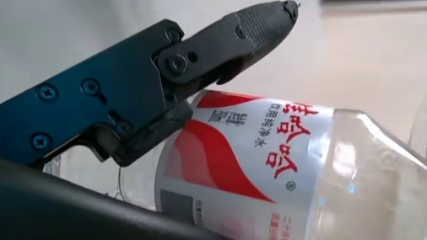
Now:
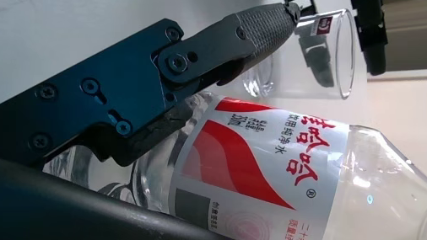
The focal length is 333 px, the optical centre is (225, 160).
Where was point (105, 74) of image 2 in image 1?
on the gripper
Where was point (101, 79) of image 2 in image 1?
on the gripper
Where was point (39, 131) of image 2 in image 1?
on the gripper
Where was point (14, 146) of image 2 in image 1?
on the gripper
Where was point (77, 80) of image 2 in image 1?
on the gripper
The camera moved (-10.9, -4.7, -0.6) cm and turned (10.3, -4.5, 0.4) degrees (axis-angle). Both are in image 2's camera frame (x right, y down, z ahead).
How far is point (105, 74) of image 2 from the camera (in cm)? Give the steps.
In image 1: it moves with the camera, so can't triangulate
Depth ≈ 7.6 cm
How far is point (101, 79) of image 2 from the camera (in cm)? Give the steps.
In image 1: it moves with the camera, so can't triangulate
Depth ≈ 7.5 cm
